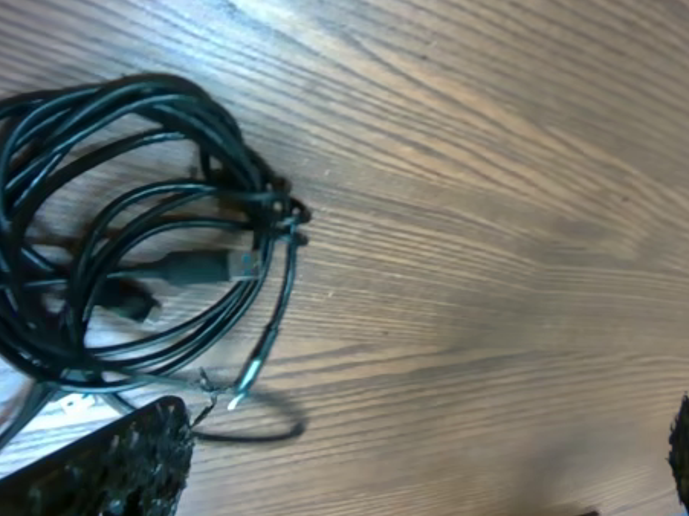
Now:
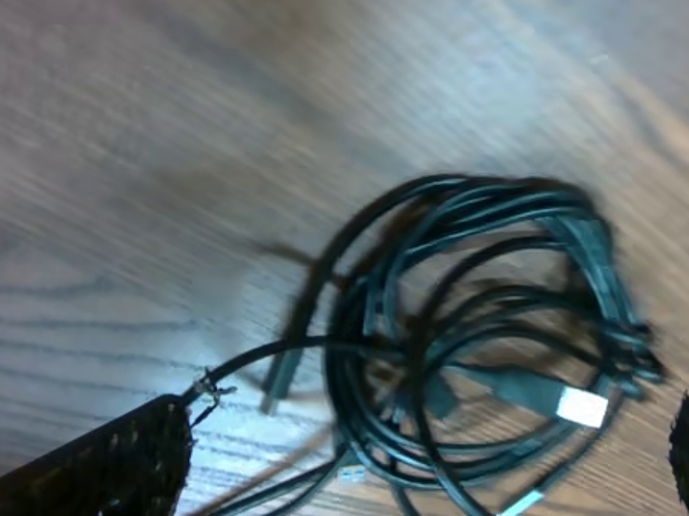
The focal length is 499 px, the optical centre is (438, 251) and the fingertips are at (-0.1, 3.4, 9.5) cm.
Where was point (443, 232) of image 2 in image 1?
[45, 152]
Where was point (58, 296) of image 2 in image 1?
out of view
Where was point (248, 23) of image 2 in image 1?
out of view
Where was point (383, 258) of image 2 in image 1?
out of view
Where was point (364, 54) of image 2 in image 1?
out of view
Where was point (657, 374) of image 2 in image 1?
[302, 215]
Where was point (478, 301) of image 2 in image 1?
[121, 207]
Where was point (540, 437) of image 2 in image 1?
[226, 305]
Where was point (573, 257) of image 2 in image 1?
[197, 142]
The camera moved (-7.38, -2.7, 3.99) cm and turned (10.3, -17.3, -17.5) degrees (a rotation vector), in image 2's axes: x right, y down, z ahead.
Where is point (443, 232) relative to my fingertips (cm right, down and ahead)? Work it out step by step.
Same point in image 1: (45, 152)
Lens distortion: small
With the camera's turn undone = (45, 152) rotated by (-10.3, 17.3, 17.5) degrees = (279, 178)
Shift in x = 279 - 443 = -164 px
Pixels from centre = 279 - 438 = -159 px
Depth = (focal length * move right - pixels from centre * move ahead) / shift = (499 * (-7.38) - (-159) * 3.99) / (-164) = (-3682.62 - (-634.41)) / (-164) = -3048.21 / (-164) = 18.6 cm
Right of the camera = (x - centre x) * depth / focal length = (443 - 438) * 18.6 / 499 = 0.2 cm
Down from the camera = (y - centre y) * depth / focal length = (232 - 251) * 18.6 / 499 = -0.7 cm
From the fingertips = (right, down, depth) - fingertips = (0.2, -0.7, 18.6) - (-0.1, 3.4, 9.5) = (0.3, -4.1, 9.1) cm
If I closed now, would that point be between the fingertips? no
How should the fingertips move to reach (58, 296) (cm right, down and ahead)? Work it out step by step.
Same point in image 1: out of view, so can't triangulate
Estimated depth ≈ 17.2 cm
Right of the camera ≈ -13.3 cm
Down from the camera ≈ 1.6 cm
From the fingertips = (right, down, depth) - fingertips = (-13.3, 1.6, 17.2) - (-0.1, 3.4, 9.5) = (-13.2, -1.8, 7.7) cm
If I closed now, would that point be between the fingertips? no
